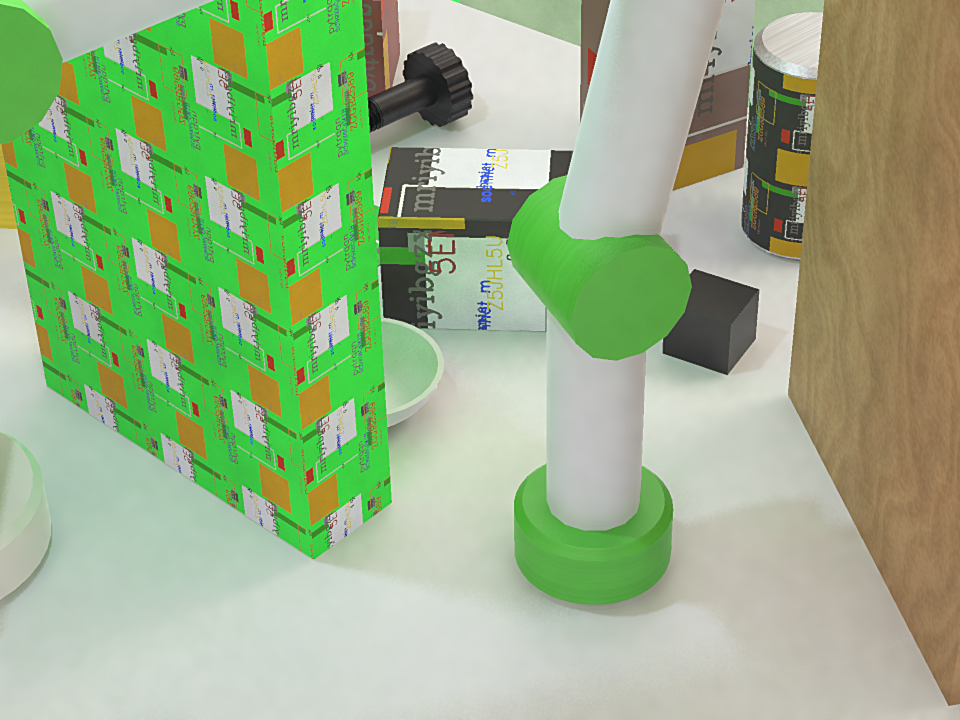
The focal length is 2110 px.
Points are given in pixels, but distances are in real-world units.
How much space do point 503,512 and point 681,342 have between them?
0.148m

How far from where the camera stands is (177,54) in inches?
33.61

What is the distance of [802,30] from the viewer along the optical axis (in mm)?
1112

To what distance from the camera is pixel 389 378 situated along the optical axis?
3.533 feet

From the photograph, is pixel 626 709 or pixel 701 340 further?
pixel 701 340

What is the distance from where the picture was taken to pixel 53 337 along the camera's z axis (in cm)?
105.1

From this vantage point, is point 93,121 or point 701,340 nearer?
point 93,121

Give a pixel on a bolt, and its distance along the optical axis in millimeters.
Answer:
(425, 90), 1249 millimeters

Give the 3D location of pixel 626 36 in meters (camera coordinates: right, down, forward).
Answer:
(0.056, -0.123, 0.803)

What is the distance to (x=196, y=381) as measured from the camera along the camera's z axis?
3.191 ft

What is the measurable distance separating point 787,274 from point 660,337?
293mm

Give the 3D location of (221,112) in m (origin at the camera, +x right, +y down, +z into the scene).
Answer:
(-0.104, -0.100, 0.852)

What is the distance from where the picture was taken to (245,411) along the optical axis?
0.955 m

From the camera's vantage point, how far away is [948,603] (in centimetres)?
88.3

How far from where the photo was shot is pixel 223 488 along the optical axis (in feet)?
3.296

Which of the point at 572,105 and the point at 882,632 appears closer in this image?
the point at 882,632

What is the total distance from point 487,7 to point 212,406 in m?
0.855

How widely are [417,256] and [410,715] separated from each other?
10.85 inches
